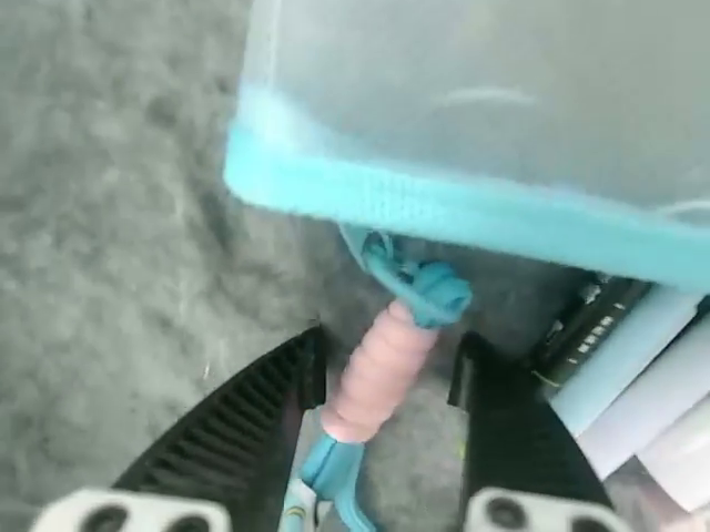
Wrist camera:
nearest pick (point <478, 508>, point <272, 306>): point <478, 508>
camera depth of point <317, 275> (inches): 4
point <438, 360> depth estimate (inches): 5
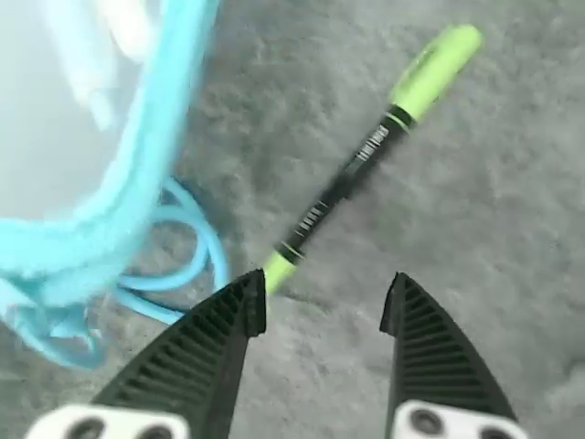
camera depth of the pen near <366, 155> (inches): 7
point <431, 369> depth estimate (inches): 4
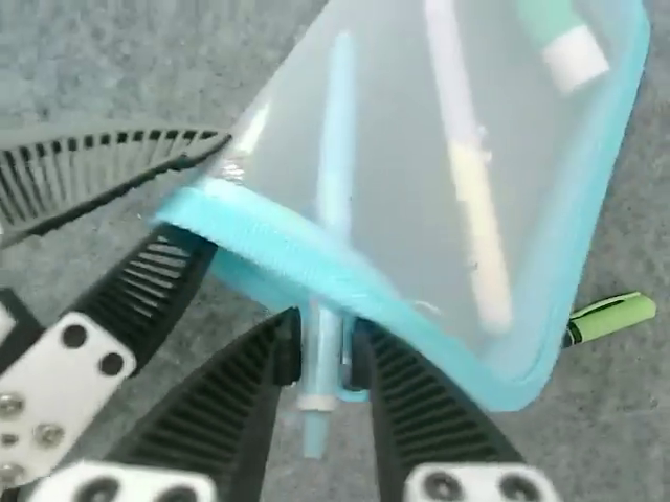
camera depth of point <639, 438> (inches): 10
the pale blue pen near <314, 418> depth estimate (inches): 5
